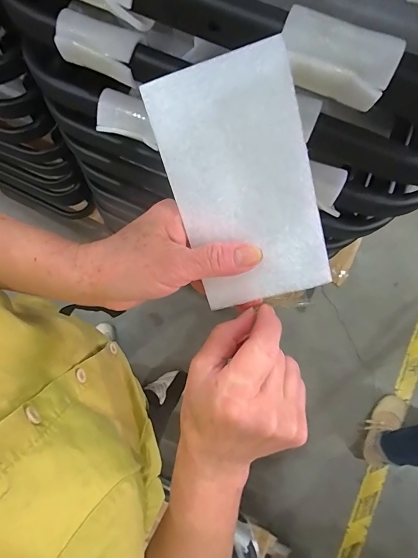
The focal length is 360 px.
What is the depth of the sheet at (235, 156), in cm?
21.3
